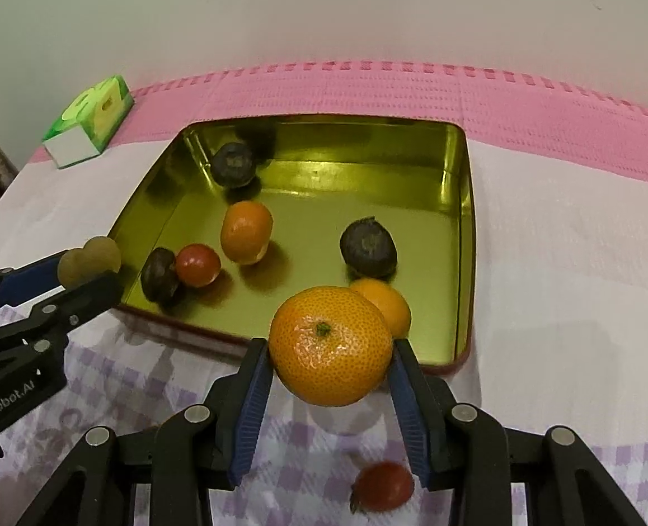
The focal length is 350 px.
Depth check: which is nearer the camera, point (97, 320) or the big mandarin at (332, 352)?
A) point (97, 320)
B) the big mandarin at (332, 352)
B
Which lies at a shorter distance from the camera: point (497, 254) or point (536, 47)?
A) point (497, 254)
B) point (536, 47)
A
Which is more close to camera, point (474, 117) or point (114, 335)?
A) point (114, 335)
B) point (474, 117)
A
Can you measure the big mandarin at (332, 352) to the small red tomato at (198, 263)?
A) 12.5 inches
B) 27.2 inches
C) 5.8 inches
C
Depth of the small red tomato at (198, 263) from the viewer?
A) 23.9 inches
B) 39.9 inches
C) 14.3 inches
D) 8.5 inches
D
